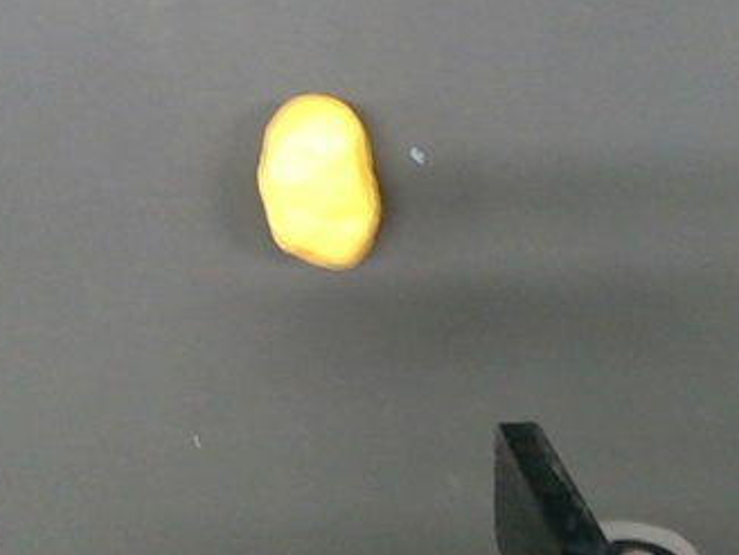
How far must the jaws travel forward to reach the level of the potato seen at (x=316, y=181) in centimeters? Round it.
That'd be 29 cm.

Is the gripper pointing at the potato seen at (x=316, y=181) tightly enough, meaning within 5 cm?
yep

